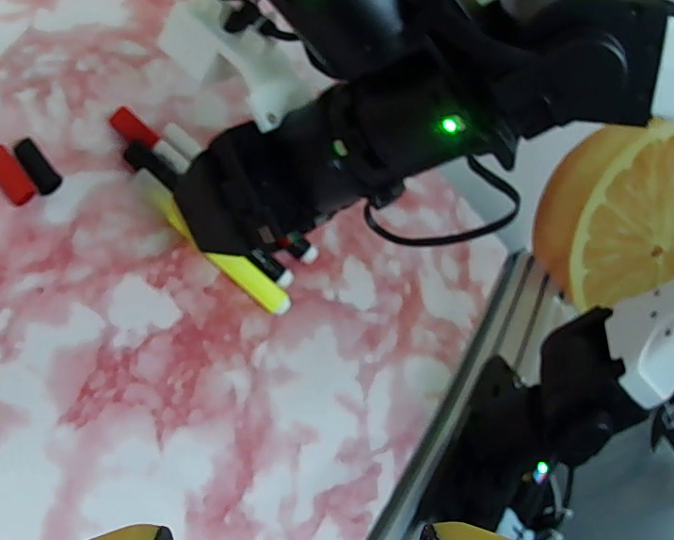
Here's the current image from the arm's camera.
Along the camera's viewing axis, the spot at pixel (446, 251) is 61.6 centimetres out.
Between the spot at pixel (401, 303) and the spot at pixel (132, 273), the one more in the foreground is the spot at pixel (132, 273).
From the lens, the spot at pixel (263, 449) is about 36.6 centimetres away.
The spot at pixel (243, 433) appears at a camera distance of 36.2 centimetres.
Measured point to point, the spot at pixel (368, 504) and the spot at pixel (446, 251) are 29.3 centimetres apart.
